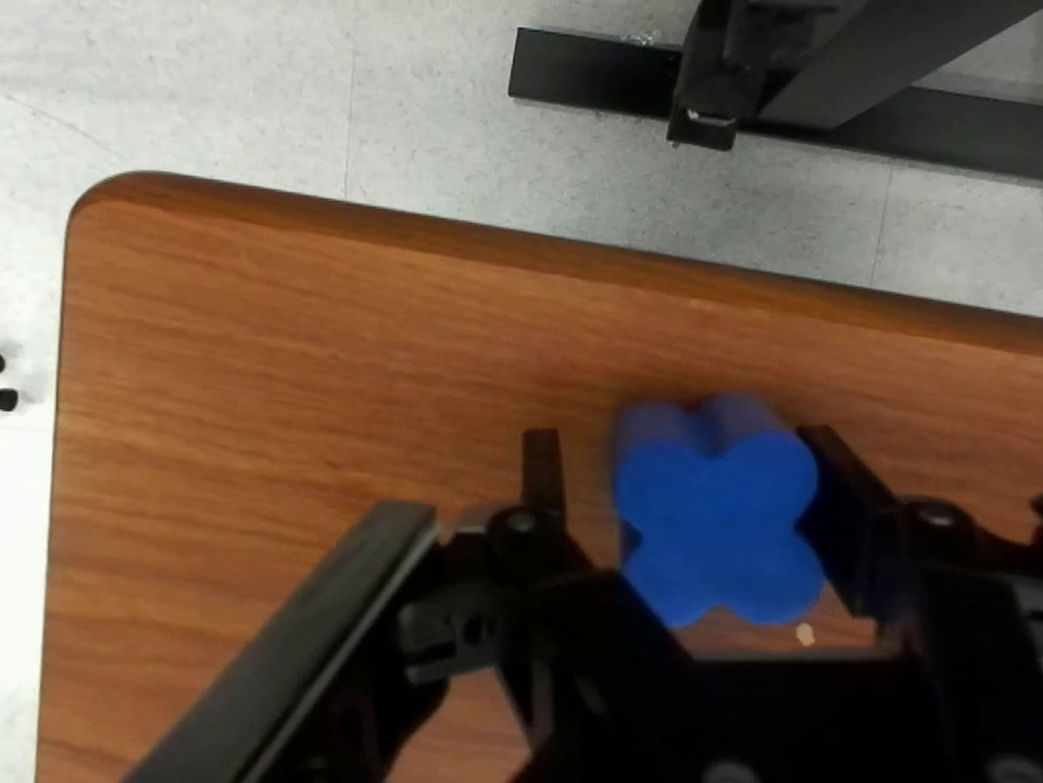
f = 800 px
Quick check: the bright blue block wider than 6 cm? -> Nope
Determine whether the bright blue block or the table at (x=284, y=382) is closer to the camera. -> The bright blue block
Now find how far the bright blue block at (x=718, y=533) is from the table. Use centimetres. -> 10.6 cm
